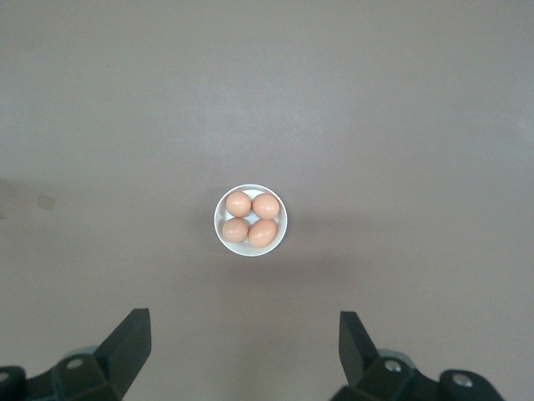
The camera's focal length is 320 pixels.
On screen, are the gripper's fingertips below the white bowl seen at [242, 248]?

yes

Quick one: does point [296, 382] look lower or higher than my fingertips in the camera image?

lower

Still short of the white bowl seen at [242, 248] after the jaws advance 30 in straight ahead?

no

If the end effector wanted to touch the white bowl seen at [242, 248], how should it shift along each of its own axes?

1.2 in left / 2.4 in down / 14.5 in forward

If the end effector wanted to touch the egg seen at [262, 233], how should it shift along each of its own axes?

0.1 in right / 1.3 in down / 14.3 in forward

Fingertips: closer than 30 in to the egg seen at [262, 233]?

yes

